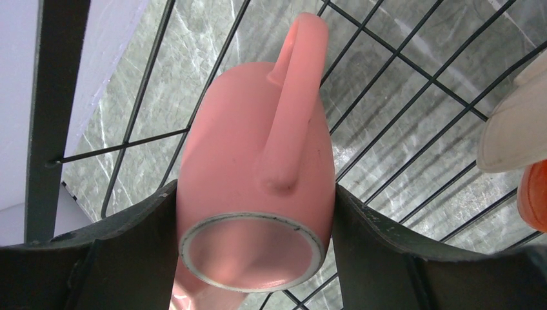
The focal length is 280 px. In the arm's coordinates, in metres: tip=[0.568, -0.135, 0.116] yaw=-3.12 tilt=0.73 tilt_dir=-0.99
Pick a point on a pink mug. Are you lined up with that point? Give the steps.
Pink mug: pixel (255, 194)
Spot straight below the gripper: (261, 189)
Offset right in the image ≈ 0.023 m, after correcting for the viewing angle (in raw pixels, the point is left of the landing spot)
Offset up in the image ≈ 0.021 m
Image right, in the arm's axes = (cos(yaw), sin(yaw)) = (cos(-3.12), sin(-3.12)) = (-1.000, -0.022)
Image up, in the arm's axes = (-sin(yaw), cos(yaw)) = (0.022, -1.000)
Move = offset right × image right + offset up × image up = 0.023 × (-1.000, -0.022) + 0.021 × (0.022, -1.000) = (-0.023, -0.022) m
Goal = tip + move = (0.568, -0.135) + (-0.023, -0.022) = (0.545, -0.157) m
Distance to move = √((-0.023)² + (-0.022)²) = 0.032 m
Lined up (within 0.02 m)? 0.032 ≥ 0.02, so no
